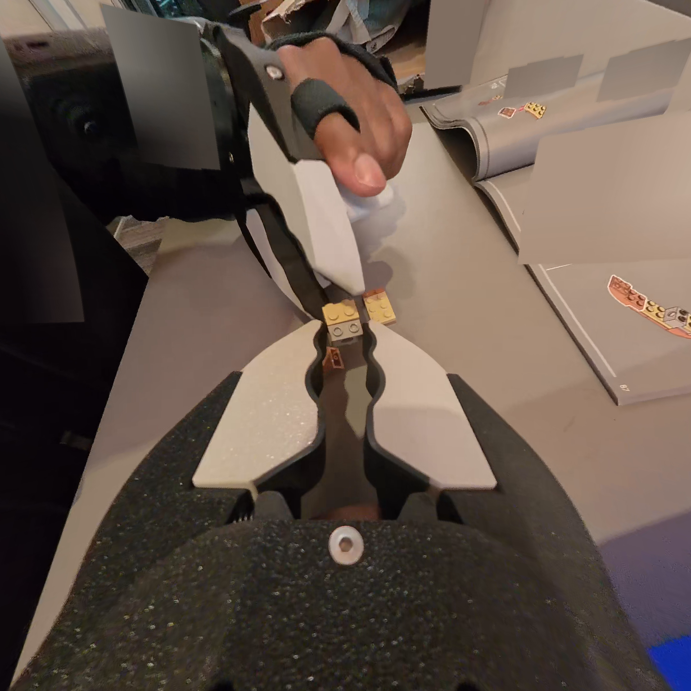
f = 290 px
How far off is the surface at x=605, y=429 from whoever took this picture?
The depth is 5.4 in.
Which lies at the greater depth: the surface at x=565, y=393 or the surface at x=395, y=162?
It would be the surface at x=395, y=162.
Between the surface at x=441, y=430 and the open instruction booklet at x=598, y=336, which is further from where the shot was taken?
The open instruction booklet at x=598, y=336 sits farther back.
Camera-to-surface at x=473, y=397 range?
Roughly 3.4 in.
Find the distance between the surface at x=444, y=278 and the camera.
Close to 8.0 in.
